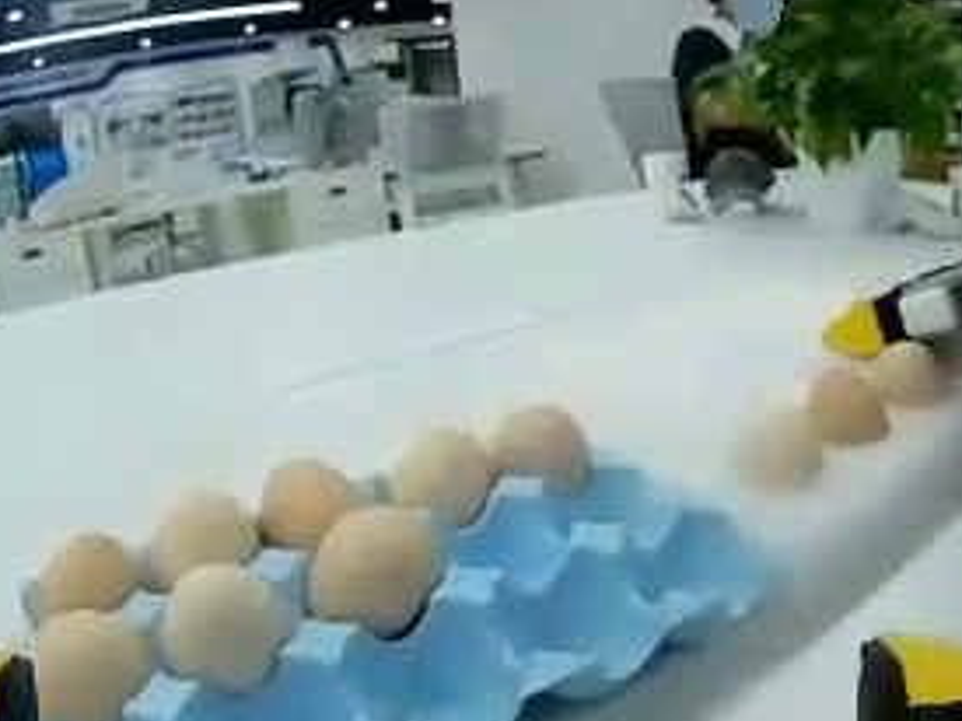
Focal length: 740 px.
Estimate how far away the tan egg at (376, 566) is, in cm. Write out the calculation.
Physical size: about 3.6 cm
Opposite edges: (320, 550), (434, 583)
Apparent size = sqrt((434 - 320)^2 + (583 - 550)^2) = 119 px
Distance from the camera = focal length * physical size / apparent size = 740 * 3.6 / 119 = 22.4 cm
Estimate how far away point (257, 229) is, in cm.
339.8
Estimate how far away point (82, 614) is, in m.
0.19
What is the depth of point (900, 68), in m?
0.73
